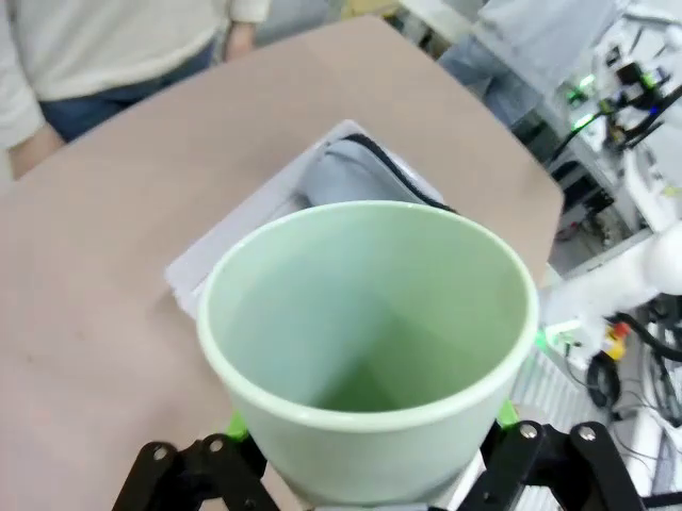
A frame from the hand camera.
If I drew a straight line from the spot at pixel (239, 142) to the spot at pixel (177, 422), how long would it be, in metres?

0.33

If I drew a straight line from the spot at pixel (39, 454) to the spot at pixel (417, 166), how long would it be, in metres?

0.60

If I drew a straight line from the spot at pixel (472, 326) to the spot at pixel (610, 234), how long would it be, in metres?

2.84

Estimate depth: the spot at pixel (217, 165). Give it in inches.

17

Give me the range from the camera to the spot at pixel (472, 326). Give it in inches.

5

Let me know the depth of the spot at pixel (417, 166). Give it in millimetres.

572

